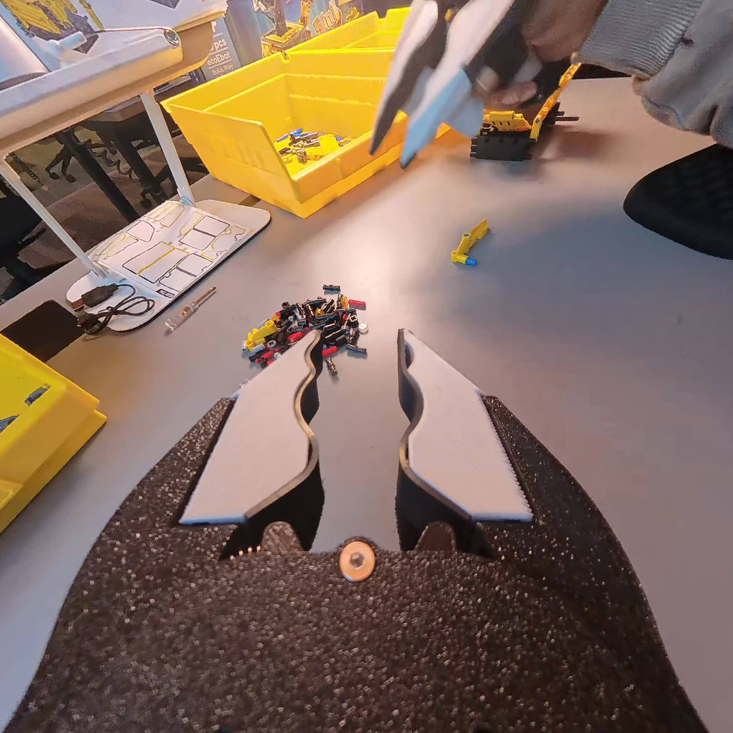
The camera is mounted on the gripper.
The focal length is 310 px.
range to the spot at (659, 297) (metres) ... 0.221
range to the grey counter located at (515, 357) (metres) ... 0.214
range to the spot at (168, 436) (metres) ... 0.227
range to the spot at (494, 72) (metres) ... 0.212
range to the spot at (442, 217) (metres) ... 0.329
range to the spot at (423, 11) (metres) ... 0.230
